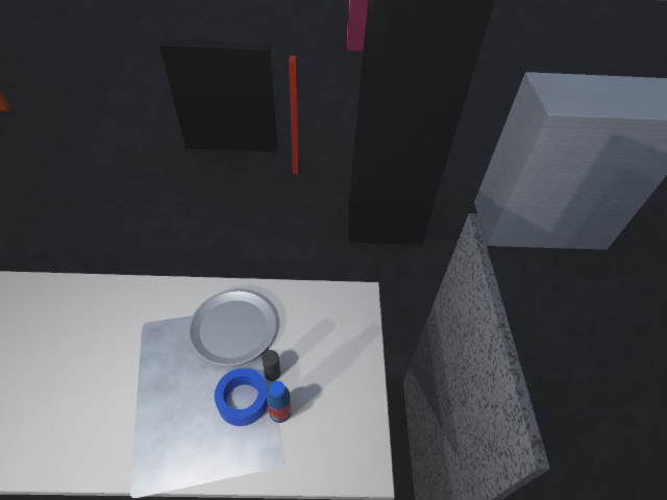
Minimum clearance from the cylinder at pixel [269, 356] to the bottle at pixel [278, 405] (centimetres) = 5
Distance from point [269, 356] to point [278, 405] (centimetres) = 12
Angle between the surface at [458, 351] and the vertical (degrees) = 0
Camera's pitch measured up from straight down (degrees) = 40
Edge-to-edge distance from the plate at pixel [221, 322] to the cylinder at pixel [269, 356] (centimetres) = 3
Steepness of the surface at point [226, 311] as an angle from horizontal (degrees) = 0
